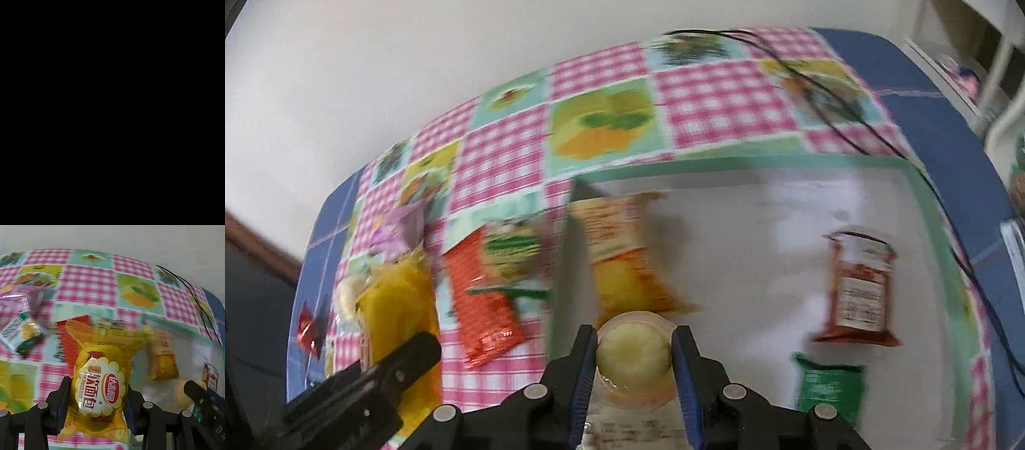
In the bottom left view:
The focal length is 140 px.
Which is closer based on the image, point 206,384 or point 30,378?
point 30,378

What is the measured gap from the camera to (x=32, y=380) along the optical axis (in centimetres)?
17.0

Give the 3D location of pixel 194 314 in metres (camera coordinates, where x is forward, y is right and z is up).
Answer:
(0.337, 0.241, 0.069)

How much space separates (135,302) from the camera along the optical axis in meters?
0.29

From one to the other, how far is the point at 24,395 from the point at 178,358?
0.29 m

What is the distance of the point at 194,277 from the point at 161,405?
489 mm

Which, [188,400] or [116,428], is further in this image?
[188,400]

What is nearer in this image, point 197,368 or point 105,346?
point 105,346

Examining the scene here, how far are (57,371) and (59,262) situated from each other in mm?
272

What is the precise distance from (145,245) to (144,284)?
15.4 centimetres

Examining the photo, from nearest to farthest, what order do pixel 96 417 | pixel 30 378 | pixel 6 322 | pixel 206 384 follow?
pixel 96 417 → pixel 30 378 → pixel 6 322 → pixel 206 384

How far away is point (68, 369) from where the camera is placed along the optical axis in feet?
0.63

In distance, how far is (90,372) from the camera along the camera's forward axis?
0.287 feet

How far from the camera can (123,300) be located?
0.28m

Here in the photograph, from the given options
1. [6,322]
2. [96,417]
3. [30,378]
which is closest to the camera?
[96,417]

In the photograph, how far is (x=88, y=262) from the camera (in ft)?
1.03

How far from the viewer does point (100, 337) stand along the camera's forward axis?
0.10m

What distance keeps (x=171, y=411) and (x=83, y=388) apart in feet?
0.66

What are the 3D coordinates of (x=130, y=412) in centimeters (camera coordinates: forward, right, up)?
(8.0, 1.4, -5.0)

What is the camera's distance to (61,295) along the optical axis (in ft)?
0.81

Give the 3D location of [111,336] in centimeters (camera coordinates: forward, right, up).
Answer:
(10.7, -0.1, 0.1)

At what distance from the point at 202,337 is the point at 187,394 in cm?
20.2

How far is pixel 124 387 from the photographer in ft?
0.30
